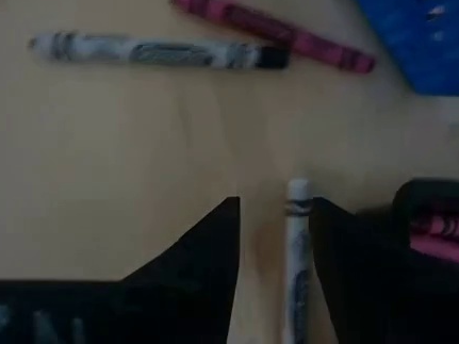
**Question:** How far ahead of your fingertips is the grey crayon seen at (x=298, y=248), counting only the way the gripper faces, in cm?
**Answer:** 1.6 cm

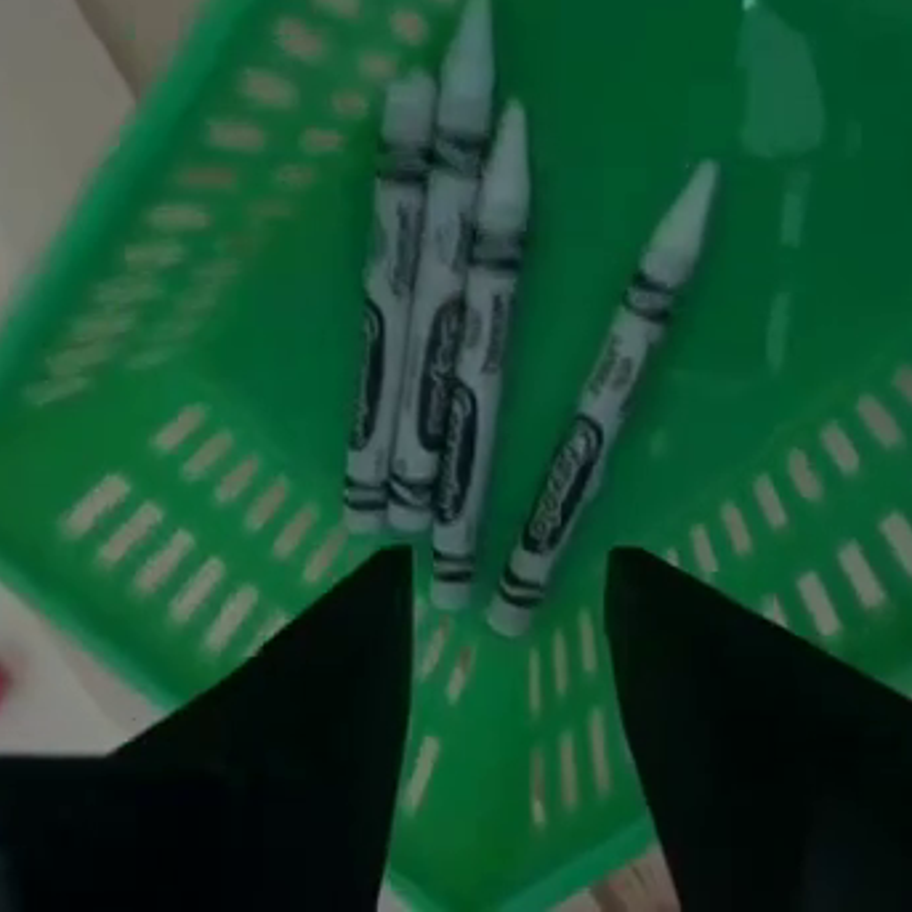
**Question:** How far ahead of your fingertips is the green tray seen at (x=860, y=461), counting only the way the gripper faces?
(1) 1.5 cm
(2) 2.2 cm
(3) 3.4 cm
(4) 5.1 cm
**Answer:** (3)

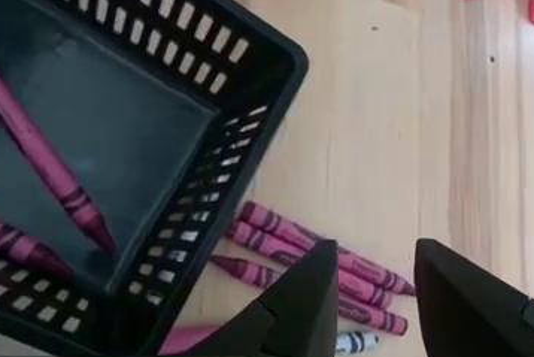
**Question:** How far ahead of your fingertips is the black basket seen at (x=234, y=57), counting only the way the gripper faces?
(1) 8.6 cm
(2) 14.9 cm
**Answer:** (1)

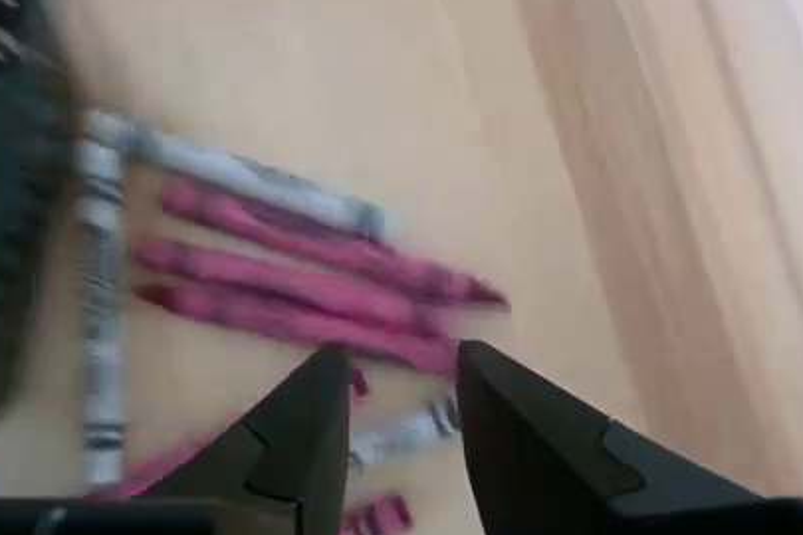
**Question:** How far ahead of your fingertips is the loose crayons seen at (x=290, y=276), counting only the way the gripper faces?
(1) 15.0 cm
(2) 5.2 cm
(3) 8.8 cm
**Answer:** (2)

